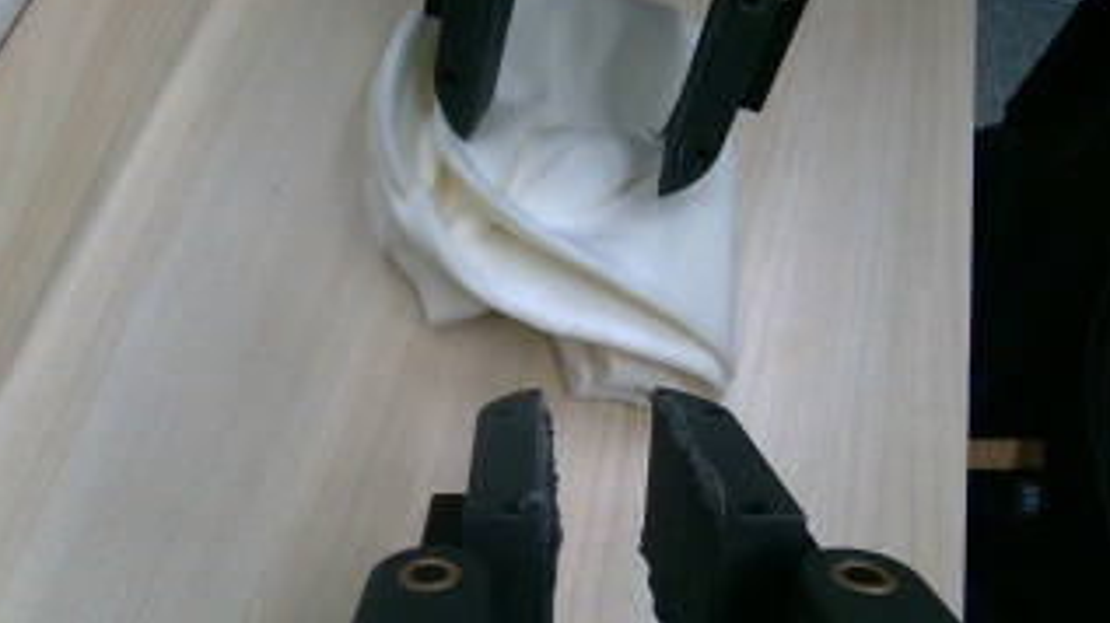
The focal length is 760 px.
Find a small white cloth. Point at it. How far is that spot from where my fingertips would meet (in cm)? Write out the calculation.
Where the fingertips would meet: pixel (596, 453), depth ≈ 11.4 cm
Small white cloth: pixel (530, 232), depth ≈ 14.6 cm
Forward = object depth − fingertip depth = 14.6 − 11.4 = 3.2 cm
Right of the fingertips ≈ -1.0 cm
Down from the fingertips ≈ -4.0 cm
Total distance = √(forward² + right² + down²) = √(3.2² + (-1.0)² + (-4.0)²) = 5.2 cm
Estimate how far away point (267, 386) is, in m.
0.16
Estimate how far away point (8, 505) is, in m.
0.14
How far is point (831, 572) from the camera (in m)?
0.07
